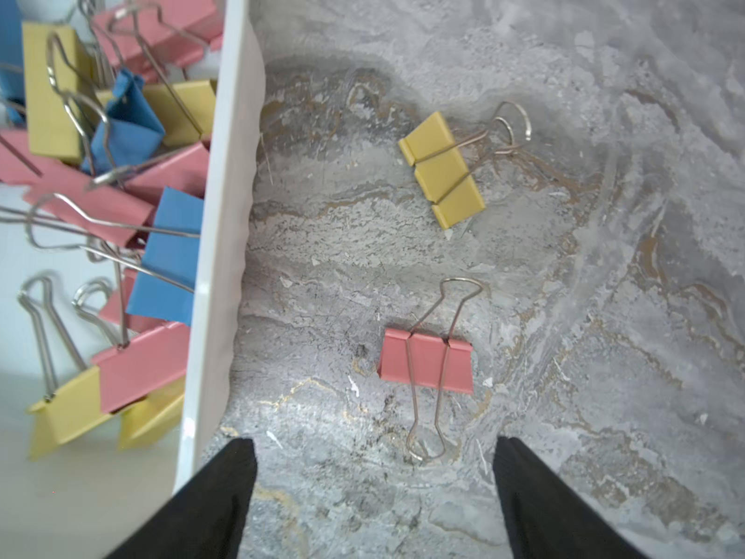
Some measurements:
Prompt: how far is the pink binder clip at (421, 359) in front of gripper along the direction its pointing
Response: 7 cm

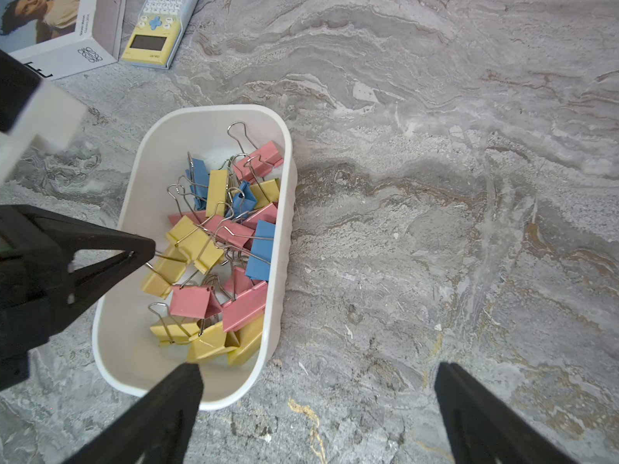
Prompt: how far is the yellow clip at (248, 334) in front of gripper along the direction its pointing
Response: 12 cm

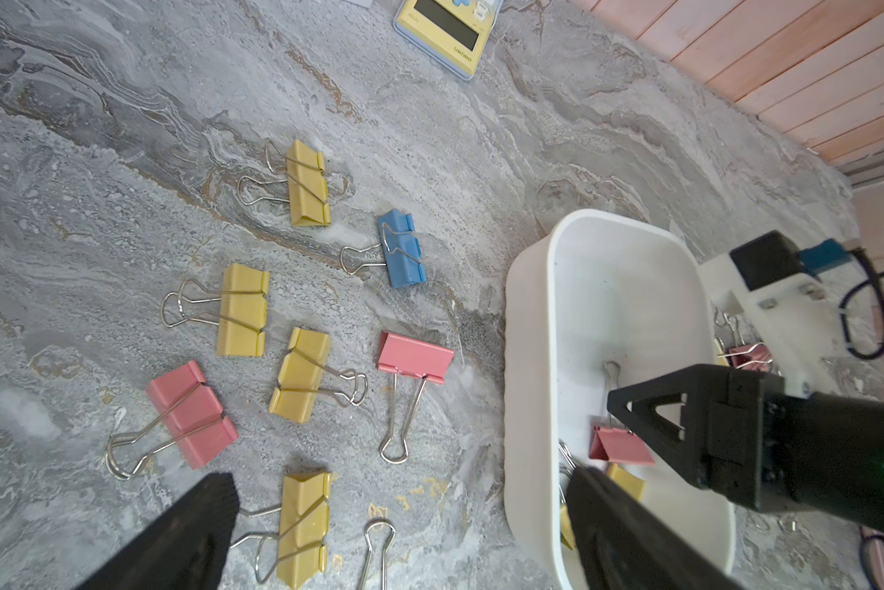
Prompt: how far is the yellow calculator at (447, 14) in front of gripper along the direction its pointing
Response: 30 cm

